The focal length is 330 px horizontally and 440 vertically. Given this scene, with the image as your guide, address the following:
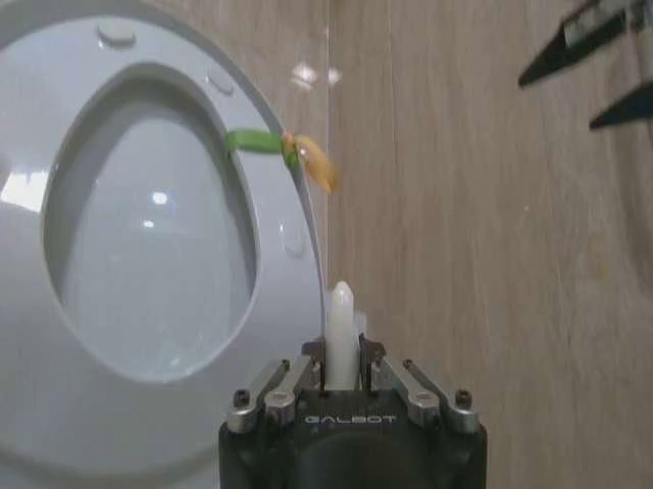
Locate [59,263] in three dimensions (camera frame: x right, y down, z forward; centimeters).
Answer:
(-27.2, 1.2, 33.3)

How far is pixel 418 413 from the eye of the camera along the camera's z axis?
12.1 cm

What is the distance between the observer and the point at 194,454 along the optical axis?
13.01 inches

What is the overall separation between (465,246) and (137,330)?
1.737 ft

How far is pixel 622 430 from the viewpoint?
410mm

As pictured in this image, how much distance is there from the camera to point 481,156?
605mm

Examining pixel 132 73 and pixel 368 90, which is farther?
pixel 368 90

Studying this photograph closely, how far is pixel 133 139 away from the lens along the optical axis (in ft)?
1.385

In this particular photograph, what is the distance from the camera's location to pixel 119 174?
0.400 meters

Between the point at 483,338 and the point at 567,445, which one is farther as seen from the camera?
the point at 483,338

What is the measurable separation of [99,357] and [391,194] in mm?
623

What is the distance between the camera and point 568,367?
1.511 feet

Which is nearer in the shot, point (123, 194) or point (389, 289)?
point (123, 194)

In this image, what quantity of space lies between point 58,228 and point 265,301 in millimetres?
217

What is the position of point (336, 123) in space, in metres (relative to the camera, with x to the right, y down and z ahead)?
(0.021, -0.279, 0.987)

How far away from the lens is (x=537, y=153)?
1.730 ft

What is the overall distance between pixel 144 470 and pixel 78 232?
20.1 cm

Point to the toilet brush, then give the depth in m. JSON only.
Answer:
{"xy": [339, 324], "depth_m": 0.191}
